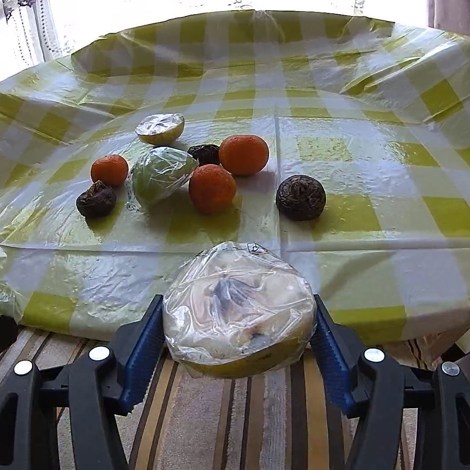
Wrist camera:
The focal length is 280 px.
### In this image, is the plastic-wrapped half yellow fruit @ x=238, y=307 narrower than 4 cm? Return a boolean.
False

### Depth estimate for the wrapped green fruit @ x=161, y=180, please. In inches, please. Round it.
~8 in

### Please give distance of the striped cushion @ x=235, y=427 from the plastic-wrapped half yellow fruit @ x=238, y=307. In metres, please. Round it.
~0.07 m

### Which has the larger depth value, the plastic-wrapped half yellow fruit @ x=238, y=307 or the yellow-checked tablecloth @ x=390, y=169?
The yellow-checked tablecloth

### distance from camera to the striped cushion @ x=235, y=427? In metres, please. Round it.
~0.11 m

